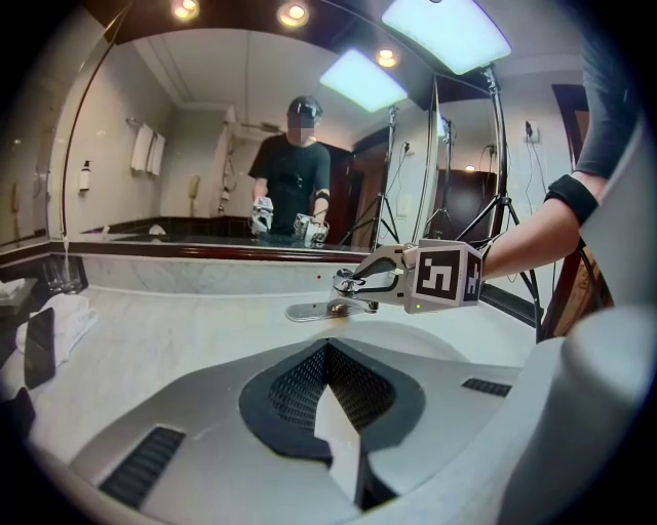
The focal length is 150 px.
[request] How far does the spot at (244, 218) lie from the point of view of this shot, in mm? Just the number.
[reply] 1891
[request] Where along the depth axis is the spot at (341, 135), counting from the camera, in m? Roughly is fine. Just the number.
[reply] 1.54
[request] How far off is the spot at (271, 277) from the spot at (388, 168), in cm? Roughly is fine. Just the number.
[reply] 87
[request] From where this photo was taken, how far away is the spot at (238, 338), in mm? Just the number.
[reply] 247
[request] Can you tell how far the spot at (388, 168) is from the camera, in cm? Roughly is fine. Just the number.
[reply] 79
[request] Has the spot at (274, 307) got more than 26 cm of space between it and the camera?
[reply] Yes.
